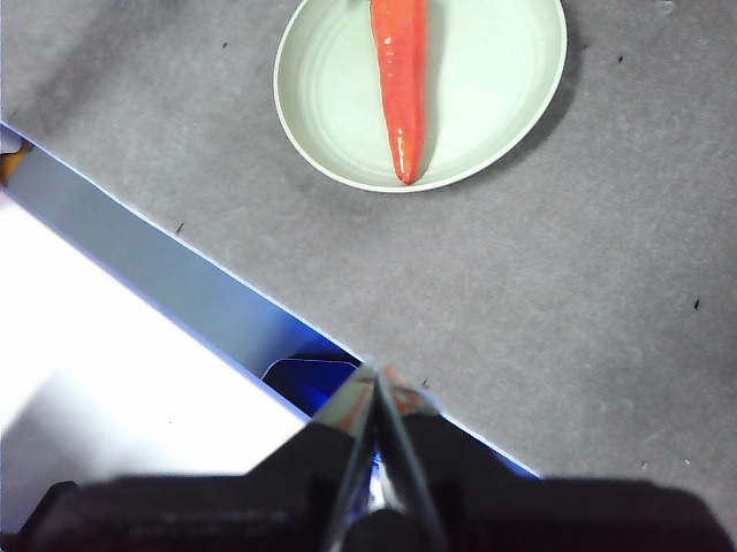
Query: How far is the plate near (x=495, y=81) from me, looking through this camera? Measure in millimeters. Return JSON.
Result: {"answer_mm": 355}
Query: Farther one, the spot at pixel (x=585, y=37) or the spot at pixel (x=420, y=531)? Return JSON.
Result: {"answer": "spot at pixel (x=585, y=37)"}
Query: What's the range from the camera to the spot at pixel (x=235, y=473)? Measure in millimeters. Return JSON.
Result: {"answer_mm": 345}
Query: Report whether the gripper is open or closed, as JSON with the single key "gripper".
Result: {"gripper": "closed"}
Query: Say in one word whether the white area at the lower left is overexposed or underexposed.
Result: Overexposed
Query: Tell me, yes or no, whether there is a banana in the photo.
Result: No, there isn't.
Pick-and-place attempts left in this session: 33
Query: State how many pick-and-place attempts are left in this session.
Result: 33 attempts
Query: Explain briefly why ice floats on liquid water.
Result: Ice floats because it is less dense than liquid water.
